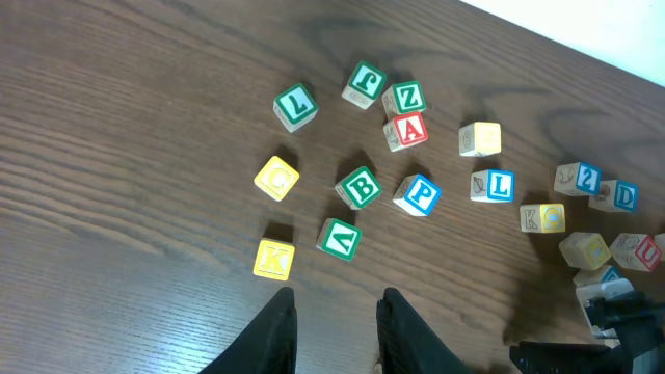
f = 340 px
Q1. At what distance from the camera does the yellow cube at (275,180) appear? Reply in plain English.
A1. In camera coordinates, the yellow cube at (275,180) has a depth of 0.30 m.

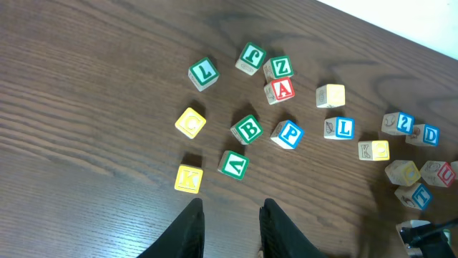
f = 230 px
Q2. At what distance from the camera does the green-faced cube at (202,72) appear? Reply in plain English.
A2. In camera coordinates, the green-faced cube at (202,72) has a depth of 0.31 m.

